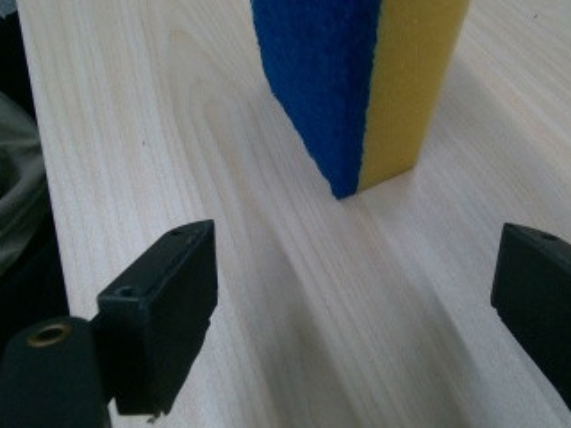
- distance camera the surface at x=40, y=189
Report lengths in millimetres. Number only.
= 282
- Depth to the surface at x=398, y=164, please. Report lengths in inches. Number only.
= 5.4
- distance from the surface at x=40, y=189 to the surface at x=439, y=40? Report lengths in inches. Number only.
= 11.1
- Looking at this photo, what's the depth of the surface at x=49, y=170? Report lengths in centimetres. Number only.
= 16.2
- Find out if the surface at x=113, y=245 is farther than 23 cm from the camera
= nope
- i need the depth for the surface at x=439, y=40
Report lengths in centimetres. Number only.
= 9.2
